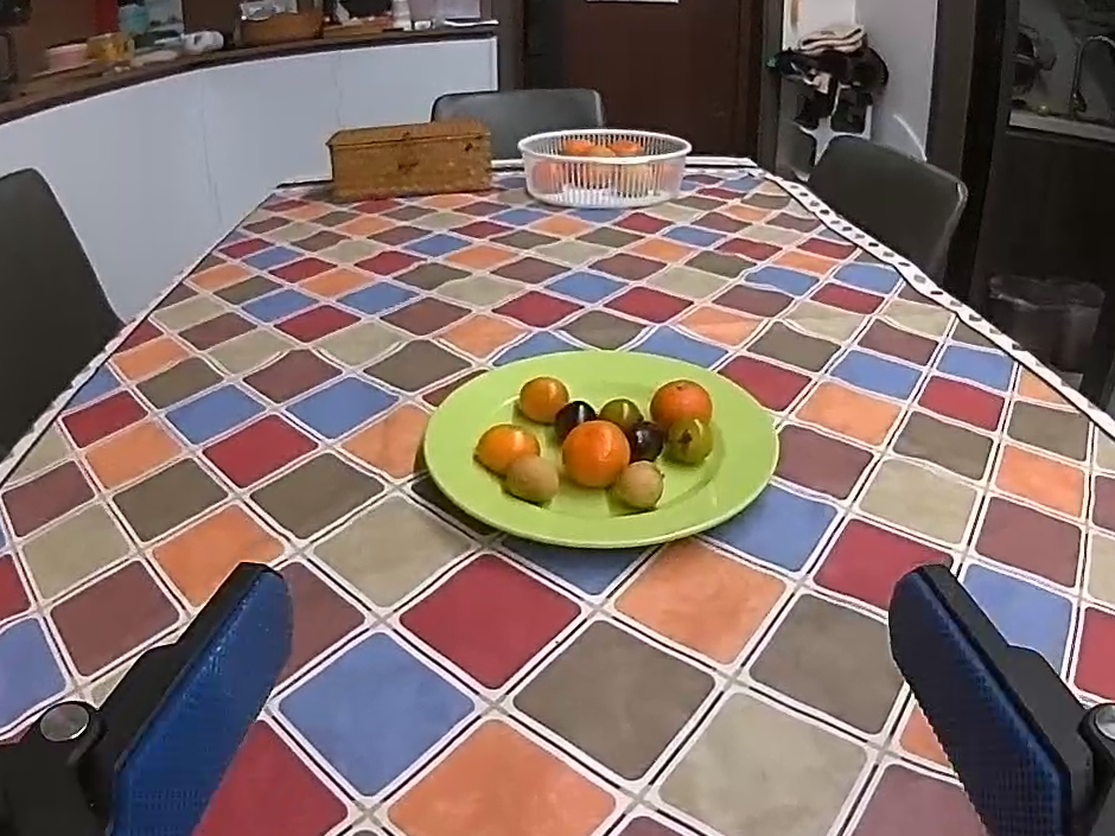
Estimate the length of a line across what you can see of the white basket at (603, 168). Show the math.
Actual size ≈ 23.7 cm
Edge pixels: (523, 168), (685, 168)
Size in the image = 685 - 523 = 162 px
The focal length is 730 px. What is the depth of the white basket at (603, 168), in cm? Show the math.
Depth = focal length * actual size / size in the image = 730 * 23.7 / 162 = 106.8 cm
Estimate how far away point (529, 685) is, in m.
0.302
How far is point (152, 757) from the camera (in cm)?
6.6
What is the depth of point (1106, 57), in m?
2.311
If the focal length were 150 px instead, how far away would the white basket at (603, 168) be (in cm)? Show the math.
Depth = focal length * actual size / size in the image = 150 * 23.7 / 162 = 21.9 cm
